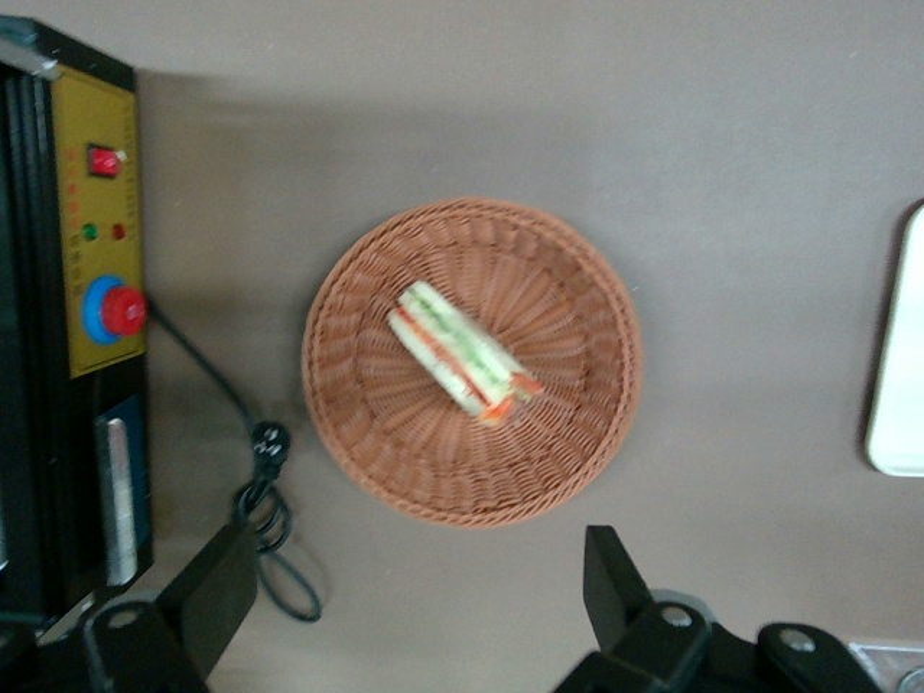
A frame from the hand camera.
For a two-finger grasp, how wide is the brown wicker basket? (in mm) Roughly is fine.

290

